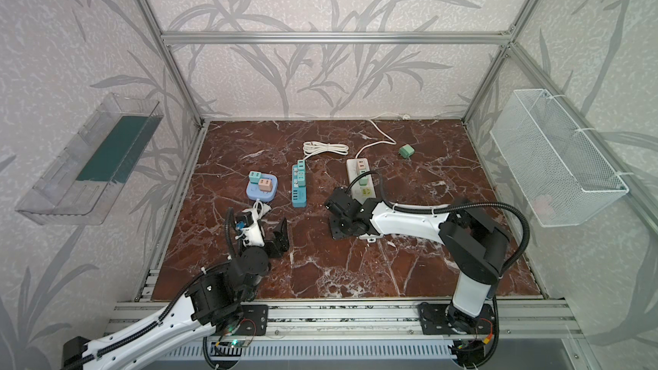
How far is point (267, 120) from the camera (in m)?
1.263
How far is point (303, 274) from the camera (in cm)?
83.8
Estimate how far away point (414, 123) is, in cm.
124.7
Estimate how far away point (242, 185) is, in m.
1.040
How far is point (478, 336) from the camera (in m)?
0.737
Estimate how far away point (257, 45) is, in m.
1.019
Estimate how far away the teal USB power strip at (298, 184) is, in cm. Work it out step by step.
Physical size ≈ 16.4 cm
Edge pixels: (298, 160), (298, 207)
Size in the image = 207 - 160 = 47 px
Focal length ≈ 280 px
Distance from the camera = focal length × physical size / size in the image = 280 × 16.4 / 47 = 97.7 cm
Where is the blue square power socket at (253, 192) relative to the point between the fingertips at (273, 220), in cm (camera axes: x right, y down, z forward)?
-10.6, -4.2, 20.4
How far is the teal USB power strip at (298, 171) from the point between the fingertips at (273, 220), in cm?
23.9
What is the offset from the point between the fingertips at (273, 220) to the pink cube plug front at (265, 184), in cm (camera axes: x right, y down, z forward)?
-5.6, -7.6, 16.4
